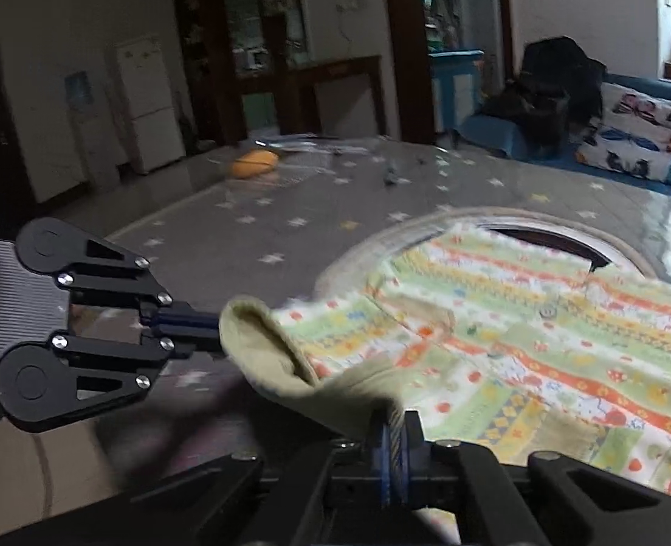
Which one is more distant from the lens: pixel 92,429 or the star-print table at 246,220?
the star-print table at 246,220
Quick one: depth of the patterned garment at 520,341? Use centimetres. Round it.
around 31 centimetres
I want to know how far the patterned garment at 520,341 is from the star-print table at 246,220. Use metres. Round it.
around 0.44 metres
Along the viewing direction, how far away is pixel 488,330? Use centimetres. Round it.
around 33 centimetres
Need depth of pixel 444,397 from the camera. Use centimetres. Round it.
around 27 centimetres
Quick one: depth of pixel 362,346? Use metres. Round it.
around 0.33 metres
